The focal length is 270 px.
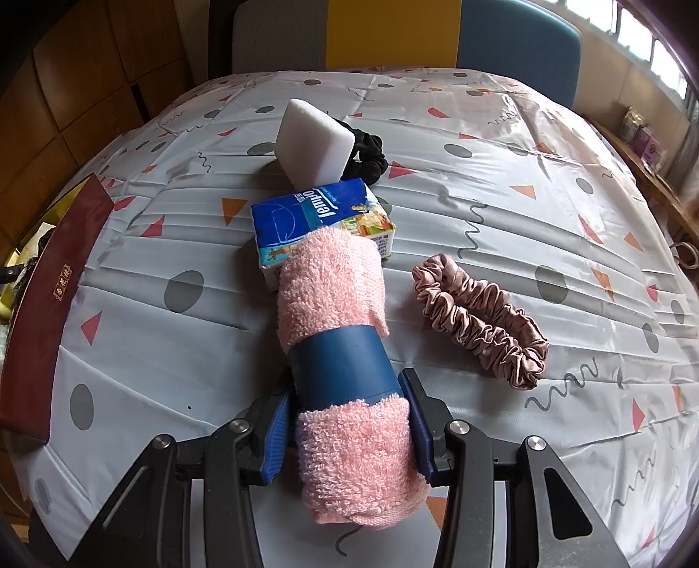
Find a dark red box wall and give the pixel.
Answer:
[52,306]

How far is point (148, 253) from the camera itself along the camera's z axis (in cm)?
16.1

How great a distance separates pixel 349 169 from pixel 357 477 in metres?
0.180

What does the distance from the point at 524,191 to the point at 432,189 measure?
0.324 feet

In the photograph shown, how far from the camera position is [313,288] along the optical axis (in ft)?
0.335

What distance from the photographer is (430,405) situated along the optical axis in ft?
0.289

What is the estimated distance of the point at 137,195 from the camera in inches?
8.33

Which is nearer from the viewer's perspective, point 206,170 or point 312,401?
point 312,401

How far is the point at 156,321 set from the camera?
0.134 m

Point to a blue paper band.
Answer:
(344,362)

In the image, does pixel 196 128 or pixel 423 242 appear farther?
pixel 196 128

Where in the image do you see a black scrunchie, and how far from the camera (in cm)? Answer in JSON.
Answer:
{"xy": [371, 155], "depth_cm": 17.1}

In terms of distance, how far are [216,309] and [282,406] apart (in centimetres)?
7.9

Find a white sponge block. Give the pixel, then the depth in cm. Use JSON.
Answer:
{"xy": [315, 142], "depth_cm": 14.6}

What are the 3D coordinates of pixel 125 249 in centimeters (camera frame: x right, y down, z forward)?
(-18.6, -4.7, 16.4)

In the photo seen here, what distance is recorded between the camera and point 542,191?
0.195 meters

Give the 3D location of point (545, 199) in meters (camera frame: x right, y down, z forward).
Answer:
(0.187, -0.100, 0.189)

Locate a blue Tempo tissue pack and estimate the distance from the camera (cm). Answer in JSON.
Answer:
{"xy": [318, 214], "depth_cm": 13.7}

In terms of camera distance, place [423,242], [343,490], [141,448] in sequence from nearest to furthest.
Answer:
[343,490]
[141,448]
[423,242]

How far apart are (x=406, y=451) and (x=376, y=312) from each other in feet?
0.174

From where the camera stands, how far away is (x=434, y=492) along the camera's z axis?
93 mm

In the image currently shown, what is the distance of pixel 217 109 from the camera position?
32.8 cm

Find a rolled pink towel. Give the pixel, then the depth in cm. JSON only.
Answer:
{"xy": [357, 458], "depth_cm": 7.5}
